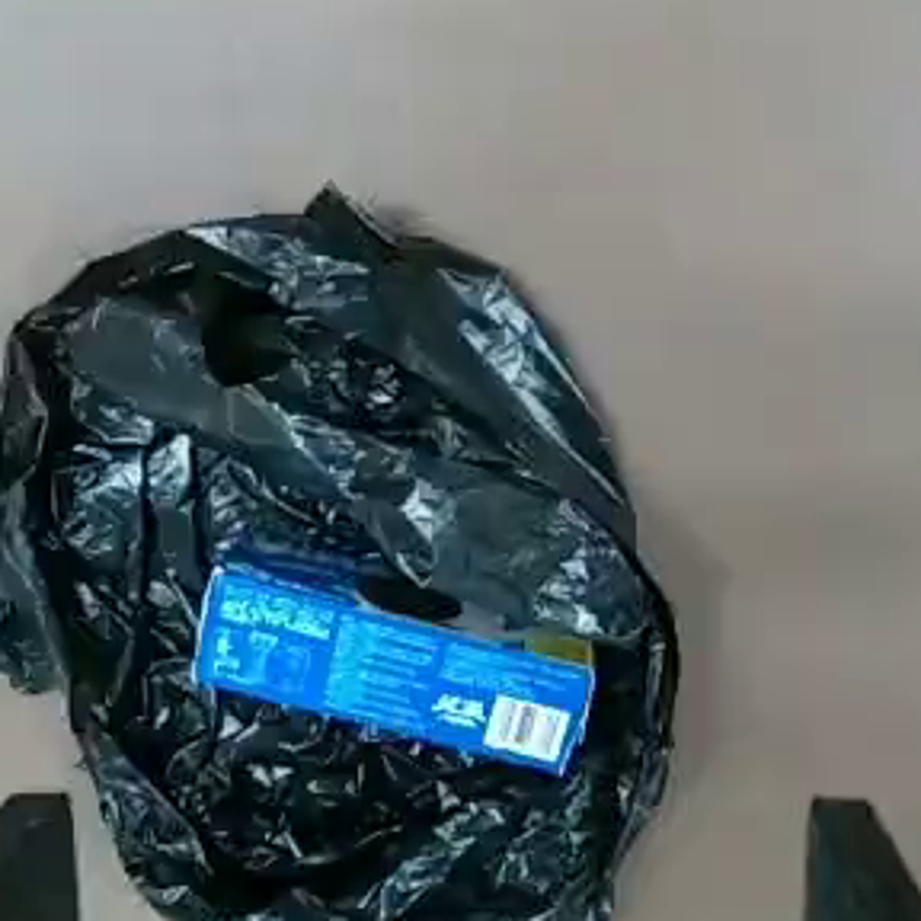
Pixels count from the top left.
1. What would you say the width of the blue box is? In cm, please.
5.2
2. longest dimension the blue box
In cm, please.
17.6
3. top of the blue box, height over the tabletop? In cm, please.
6.4
